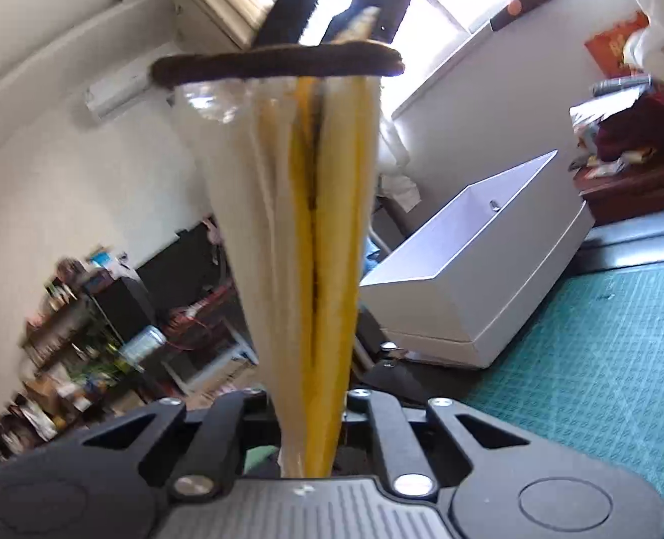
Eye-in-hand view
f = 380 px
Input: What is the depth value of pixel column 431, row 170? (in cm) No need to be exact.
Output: 154 centimeters
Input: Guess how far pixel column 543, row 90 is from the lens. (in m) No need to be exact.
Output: 0.90 meters
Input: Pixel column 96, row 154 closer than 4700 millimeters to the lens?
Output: yes
